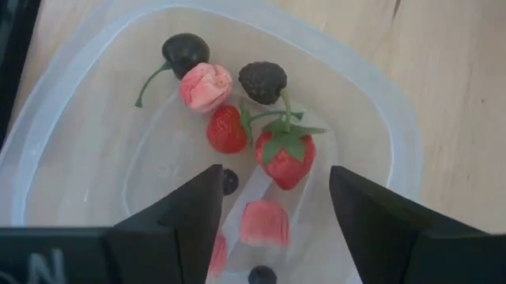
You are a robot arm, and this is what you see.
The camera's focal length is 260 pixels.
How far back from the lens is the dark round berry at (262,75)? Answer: The camera is 5.3 inches from the dark round berry at (262,75).
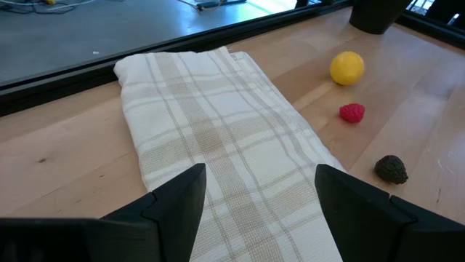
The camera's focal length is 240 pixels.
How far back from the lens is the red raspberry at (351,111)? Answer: The camera is 11.0 inches from the red raspberry at (351,111).
